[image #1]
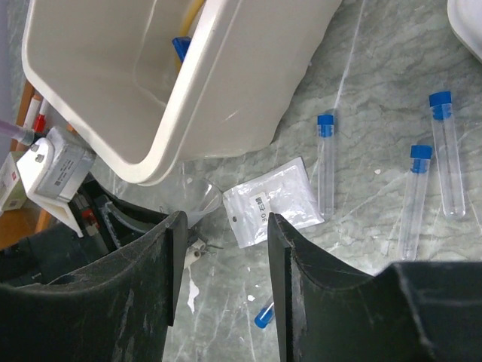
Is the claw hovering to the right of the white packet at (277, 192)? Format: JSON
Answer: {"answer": false}
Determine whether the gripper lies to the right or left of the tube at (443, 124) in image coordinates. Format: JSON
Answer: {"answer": "left"}
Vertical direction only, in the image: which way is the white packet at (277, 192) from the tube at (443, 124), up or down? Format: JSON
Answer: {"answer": "down"}
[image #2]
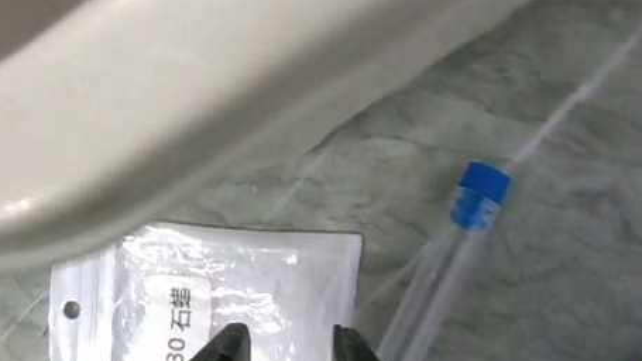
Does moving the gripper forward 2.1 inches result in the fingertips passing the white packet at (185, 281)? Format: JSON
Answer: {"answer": true}
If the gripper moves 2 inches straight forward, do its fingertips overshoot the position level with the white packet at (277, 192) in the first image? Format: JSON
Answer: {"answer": false}
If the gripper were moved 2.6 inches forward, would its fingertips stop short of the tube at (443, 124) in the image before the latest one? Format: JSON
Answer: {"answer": true}
